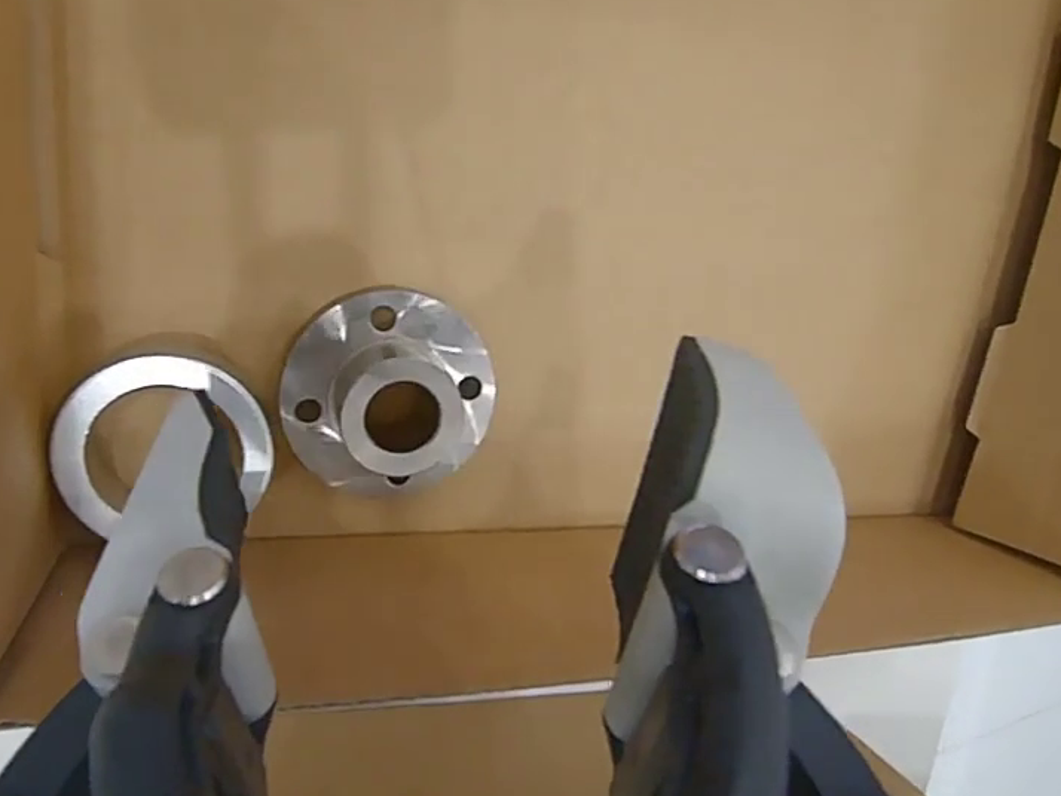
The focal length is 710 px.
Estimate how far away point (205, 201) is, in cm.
16.6
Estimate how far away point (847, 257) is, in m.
0.215
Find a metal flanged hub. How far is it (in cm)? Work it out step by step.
Pixel: (388, 388)
Endpoints: (281, 392), (494, 392)
Span in pixels = 494 − 281 = 213 px
Actual span ≈ 5.4 cm
Distance = focal length × actual span ÷ span in pixels = 710 × 5.4 ÷ 213 = 18.0 cm
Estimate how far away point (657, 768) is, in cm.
6.8
